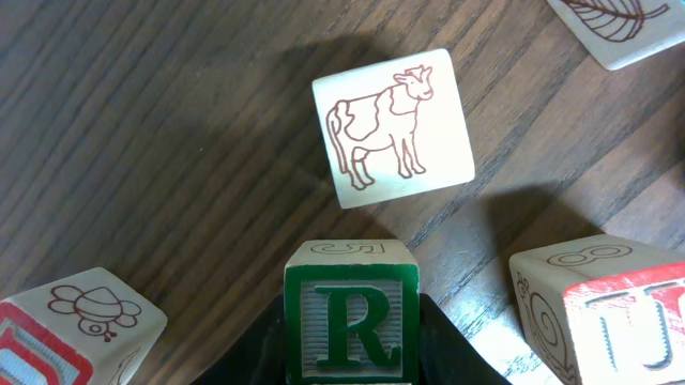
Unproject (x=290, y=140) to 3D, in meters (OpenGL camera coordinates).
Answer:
(-0.017, 0.016, -0.106)

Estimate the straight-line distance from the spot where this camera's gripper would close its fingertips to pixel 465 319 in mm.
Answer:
39

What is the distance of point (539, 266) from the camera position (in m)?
0.088

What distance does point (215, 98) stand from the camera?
108 millimetres

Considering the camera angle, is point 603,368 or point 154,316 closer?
point 603,368

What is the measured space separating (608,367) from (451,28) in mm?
93

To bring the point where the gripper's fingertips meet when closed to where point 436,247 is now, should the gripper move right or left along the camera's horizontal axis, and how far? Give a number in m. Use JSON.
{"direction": "right", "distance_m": 0.028}

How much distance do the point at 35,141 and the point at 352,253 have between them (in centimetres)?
11.2

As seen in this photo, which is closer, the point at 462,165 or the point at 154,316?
the point at 462,165

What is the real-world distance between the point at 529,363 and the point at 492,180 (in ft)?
0.185

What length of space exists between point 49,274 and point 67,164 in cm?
3.7

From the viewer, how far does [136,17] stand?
0.109 m

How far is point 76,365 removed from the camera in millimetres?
82

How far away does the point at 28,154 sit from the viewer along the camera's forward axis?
0.373 feet

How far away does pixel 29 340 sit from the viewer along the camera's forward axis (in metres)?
0.083

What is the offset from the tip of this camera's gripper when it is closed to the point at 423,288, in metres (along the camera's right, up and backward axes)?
(0.025, 0.005, -0.010)

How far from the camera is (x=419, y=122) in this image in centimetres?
7.3

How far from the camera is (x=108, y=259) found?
0.113 metres

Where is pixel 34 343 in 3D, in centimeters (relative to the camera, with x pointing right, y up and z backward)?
(-7.4, -3.6, -8.2)

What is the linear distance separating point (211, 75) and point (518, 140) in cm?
9.5

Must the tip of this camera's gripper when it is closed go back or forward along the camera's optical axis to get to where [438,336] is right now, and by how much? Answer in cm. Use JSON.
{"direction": "back", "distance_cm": 2.3}

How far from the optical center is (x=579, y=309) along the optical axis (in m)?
0.073

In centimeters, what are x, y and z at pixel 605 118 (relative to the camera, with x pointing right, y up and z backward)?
(7.5, 2.2, -9.9)

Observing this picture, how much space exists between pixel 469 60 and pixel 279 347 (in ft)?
0.303
